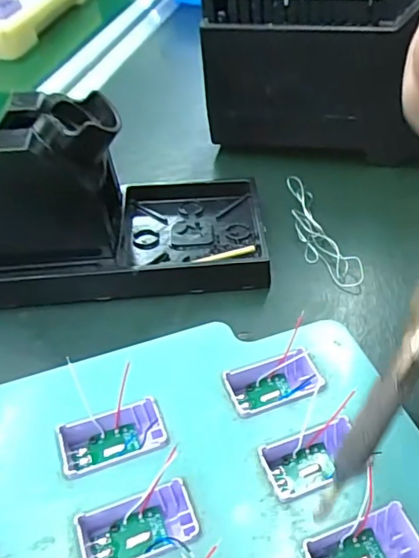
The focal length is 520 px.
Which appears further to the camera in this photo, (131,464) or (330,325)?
(330,325)

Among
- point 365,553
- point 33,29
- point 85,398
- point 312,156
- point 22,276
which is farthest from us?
point 33,29

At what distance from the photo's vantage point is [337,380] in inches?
6.74

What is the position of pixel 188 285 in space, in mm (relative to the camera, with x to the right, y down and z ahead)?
(-9, 4, 250)

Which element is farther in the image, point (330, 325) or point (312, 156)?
point (312, 156)

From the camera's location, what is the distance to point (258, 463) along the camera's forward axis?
0.151 meters

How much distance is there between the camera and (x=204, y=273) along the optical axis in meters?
0.245

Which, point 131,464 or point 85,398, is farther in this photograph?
point 85,398

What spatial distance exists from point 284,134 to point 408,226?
0.094 metres

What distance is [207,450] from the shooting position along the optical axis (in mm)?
157

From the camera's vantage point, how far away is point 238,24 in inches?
11.74

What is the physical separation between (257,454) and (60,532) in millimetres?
59

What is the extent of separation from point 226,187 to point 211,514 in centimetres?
19.4

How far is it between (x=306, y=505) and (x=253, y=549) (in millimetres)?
19

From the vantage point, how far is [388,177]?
0.318 meters

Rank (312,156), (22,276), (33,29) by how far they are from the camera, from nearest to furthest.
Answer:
(22,276)
(312,156)
(33,29)

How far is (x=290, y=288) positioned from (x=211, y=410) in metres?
0.100

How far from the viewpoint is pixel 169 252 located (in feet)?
0.874

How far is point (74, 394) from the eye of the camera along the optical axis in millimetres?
177

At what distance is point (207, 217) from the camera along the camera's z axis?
28.6cm

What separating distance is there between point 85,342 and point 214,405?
0.091 metres

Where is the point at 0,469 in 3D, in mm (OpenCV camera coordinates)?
(-62, 58, 160)

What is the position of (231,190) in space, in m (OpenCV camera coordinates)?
(0.014, -0.047, 0.298)
